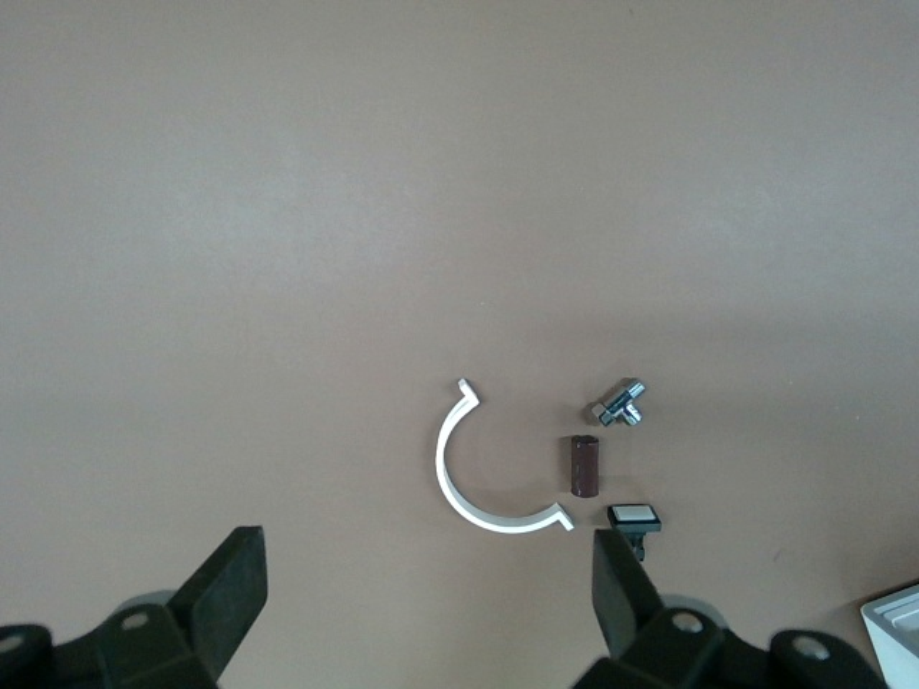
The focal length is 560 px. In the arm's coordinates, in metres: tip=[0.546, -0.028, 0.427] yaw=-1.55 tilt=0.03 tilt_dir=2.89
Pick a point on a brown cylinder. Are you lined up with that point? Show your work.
Brown cylinder: pixel (585, 445)
Where the gripper would land: (457, 362)
Gap right in the image ≈ 0.131 m
Gap up in the image ≈ -0.088 m
Image right, in the arm's axes = (cos(yaw), sin(yaw)) = (cos(-1.55), sin(-1.55)) = (0.021, -1.000)
Image up, in the arm's axes = (-sin(yaw), cos(yaw)) = (1.000, 0.021)
Move = gap right * image right + gap up * image up = 0.131 * (0.021, -1.000) + (-0.088) * (1.000, 0.021) = (-0.085, -0.133) m
Target = tip + move = (0.546, -0.028) + (-0.085, -0.133) = (0.461, -0.161) m
Distance to move = sqrt((-0.085)^2 + (-0.133)^2) = 0.158 m
Lined up (within 0.02 m)? 0.158 >= 0.02, so no
